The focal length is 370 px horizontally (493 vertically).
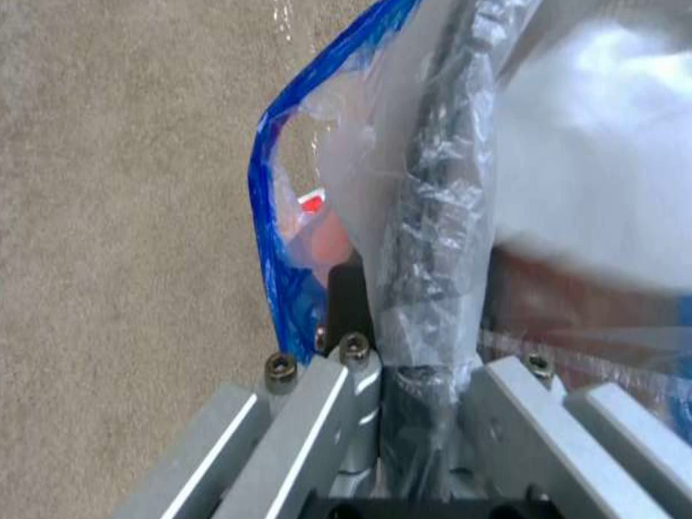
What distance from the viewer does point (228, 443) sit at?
0.075 m

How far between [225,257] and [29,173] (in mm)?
186

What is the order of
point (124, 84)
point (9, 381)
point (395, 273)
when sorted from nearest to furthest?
1. point (395, 273)
2. point (9, 381)
3. point (124, 84)

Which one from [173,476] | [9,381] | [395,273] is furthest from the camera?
[9,381]

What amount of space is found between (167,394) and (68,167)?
0.192 m

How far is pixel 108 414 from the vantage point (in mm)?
347

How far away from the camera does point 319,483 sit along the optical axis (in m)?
0.076

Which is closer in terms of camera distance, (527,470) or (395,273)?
(527,470)

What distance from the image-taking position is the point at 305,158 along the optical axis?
42.6cm

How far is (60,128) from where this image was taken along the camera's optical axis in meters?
0.354

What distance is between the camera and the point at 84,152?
1.176 ft

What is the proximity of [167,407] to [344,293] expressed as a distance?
0.318 meters

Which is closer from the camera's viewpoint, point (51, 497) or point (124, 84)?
point (51, 497)

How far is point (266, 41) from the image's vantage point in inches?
16.60

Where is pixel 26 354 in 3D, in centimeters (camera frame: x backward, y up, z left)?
(-33.2, -6.5, 29.0)

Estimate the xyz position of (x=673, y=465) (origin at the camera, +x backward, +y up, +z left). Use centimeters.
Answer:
(-6.5, -2.8, -5.9)

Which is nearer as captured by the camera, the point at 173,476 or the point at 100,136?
the point at 173,476

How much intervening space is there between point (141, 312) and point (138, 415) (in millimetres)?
74

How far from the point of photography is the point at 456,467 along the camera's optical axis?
0.094 meters

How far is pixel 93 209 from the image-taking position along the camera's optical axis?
357 mm

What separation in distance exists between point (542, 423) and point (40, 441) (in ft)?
1.374

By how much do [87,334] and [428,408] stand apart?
0.371 meters

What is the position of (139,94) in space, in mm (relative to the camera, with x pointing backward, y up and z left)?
(-378, 128, 213)
